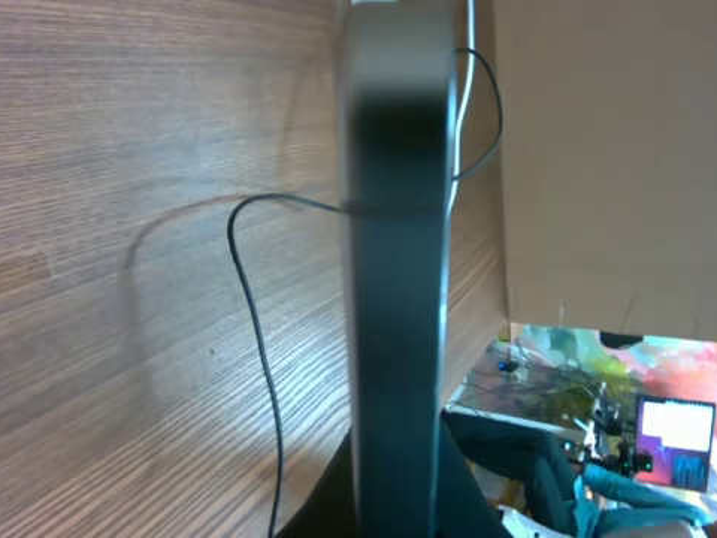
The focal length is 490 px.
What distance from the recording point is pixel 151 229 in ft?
1.124

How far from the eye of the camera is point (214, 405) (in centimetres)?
39.6

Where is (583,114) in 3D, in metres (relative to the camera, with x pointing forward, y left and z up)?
(0.759, -0.367, 0.253)

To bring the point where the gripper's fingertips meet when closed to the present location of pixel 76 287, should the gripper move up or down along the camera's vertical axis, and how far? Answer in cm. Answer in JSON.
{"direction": "up", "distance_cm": 2.3}

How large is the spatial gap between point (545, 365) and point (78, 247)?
94.05 inches

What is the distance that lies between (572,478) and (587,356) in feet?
2.428

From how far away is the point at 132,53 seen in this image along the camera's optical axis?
0.323 metres

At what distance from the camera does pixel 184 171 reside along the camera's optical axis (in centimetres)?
36.0

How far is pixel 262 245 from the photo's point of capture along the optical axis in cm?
42.3

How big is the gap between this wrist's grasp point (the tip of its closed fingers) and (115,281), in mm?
284

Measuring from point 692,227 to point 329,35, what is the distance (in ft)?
2.092

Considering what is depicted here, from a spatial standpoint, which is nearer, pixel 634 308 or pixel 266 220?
pixel 266 220

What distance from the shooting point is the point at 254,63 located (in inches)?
15.84

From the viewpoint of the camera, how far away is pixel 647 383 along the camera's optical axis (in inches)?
86.65

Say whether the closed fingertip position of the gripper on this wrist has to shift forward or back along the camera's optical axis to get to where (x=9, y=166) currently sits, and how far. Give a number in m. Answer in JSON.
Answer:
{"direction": "forward", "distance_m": 0.181}

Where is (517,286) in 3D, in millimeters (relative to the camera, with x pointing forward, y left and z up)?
(932, -314, -34)

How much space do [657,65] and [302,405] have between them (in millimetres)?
694

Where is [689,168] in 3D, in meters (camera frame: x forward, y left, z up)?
(0.700, -0.511, 0.156)

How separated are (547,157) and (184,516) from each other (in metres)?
0.739

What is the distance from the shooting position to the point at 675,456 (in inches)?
81.34

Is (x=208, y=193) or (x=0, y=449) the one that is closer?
(x=0, y=449)

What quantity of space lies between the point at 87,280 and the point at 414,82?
31.9 centimetres

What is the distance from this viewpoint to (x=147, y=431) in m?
0.350

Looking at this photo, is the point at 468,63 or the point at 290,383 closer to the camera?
the point at 290,383

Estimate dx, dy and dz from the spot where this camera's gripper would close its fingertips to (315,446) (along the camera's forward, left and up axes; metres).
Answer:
(0.406, 0.051, -0.147)

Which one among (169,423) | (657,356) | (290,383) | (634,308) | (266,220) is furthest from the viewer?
(657,356)

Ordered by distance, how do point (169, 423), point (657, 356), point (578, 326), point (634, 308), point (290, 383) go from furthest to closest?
point (657, 356)
point (578, 326)
point (634, 308)
point (290, 383)
point (169, 423)
